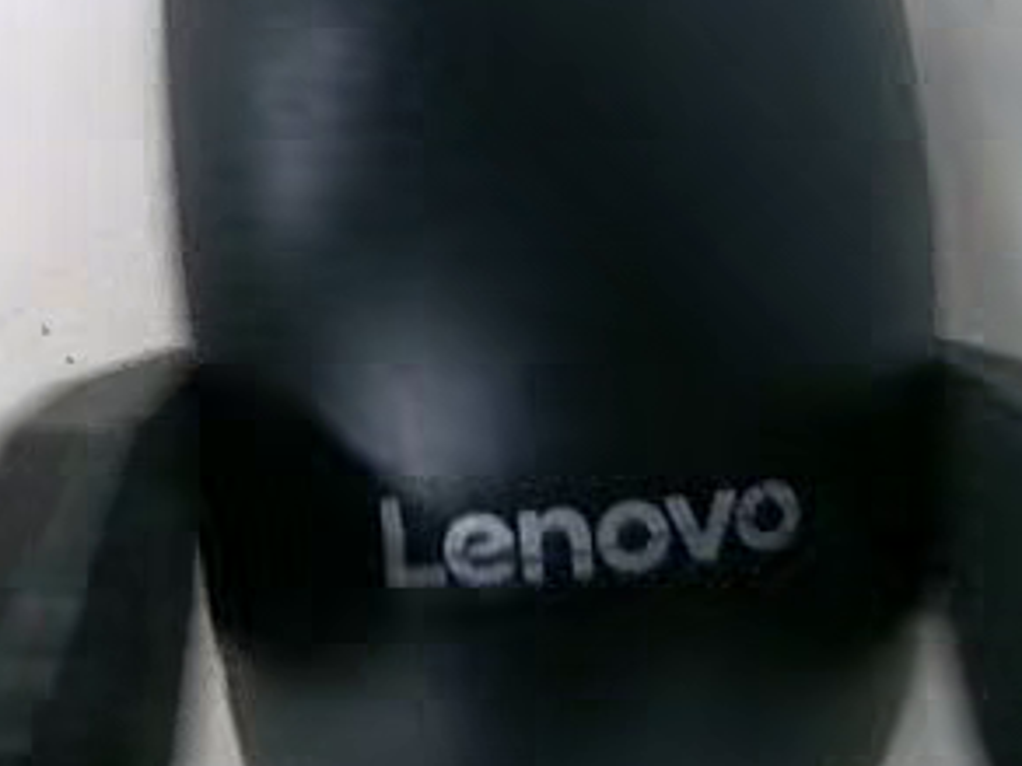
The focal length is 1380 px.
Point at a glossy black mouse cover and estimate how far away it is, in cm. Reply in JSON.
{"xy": [551, 187], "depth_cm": 8.4}
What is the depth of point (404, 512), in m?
0.08
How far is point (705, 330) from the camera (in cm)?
8.2
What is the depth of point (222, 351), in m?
0.09
